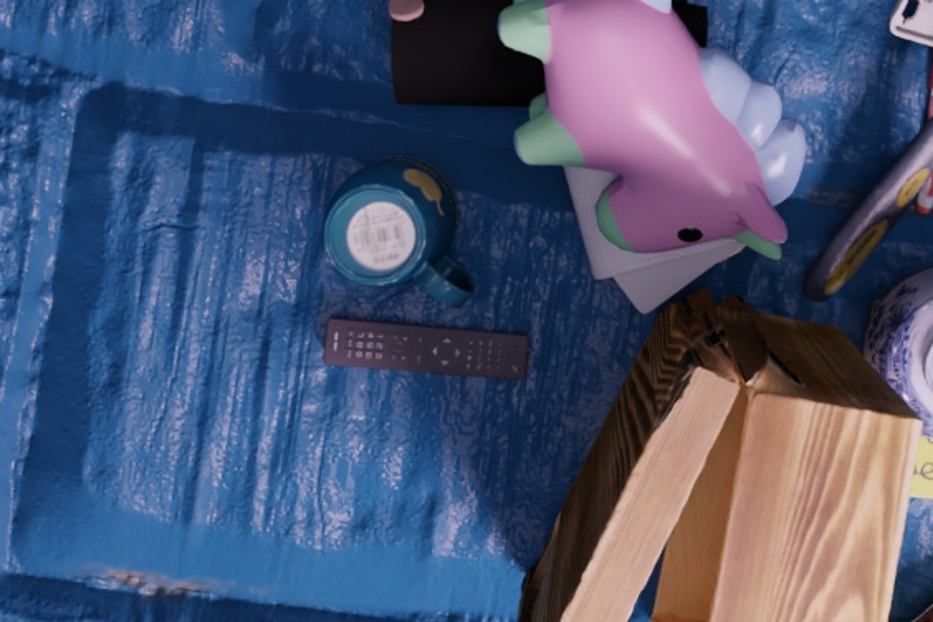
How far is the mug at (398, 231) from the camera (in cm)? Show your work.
Edges: (323, 228), (456, 228)
True span ≈ 8.6 cm
Span in pixels = 456 - 323 = 133 px
Focal length ≈ 1520 px
Depth = focal length * true span / span in pixels = 1520 * 8.6 / 133 = 98.3 cm
